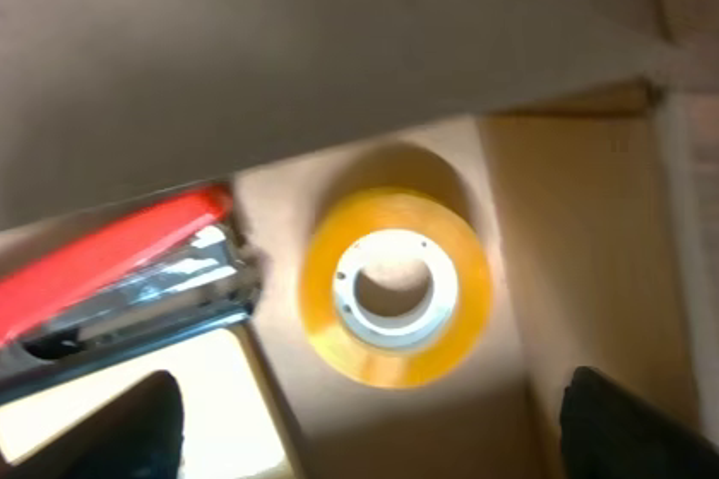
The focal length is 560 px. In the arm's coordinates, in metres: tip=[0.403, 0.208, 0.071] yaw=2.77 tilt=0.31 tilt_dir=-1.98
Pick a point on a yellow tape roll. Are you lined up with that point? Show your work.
Yellow tape roll: pixel (387, 353)
Spot straight below the gripper: (362, 298)
Error right in the picture ~ 0.008 m
Error up in the picture ~ -0.016 m
Picture right, in the arm's axes = (cos(yaw), sin(yaw)) = (cos(2.77), sin(2.77)) = (-0.932, 0.363)
Picture up, in the arm's axes = (-sin(yaw), cos(yaw)) = (-0.363, -0.932)
Move = error right * picture right + error up * picture up = 0.008 * (-0.932, 0.363) + (-0.016) * (-0.363, -0.932) = (-0.002, 0.018) m
Target = tip + move = (0.403, 0.208) + (-0.002, 0.018) = (0.401, 0.226) m
Distance to move = sqrt((-0.002)**2 + 0.018**2) = 0.018 m
Lined up (within 0.02 m)? 0.018 < 0.02, so yes
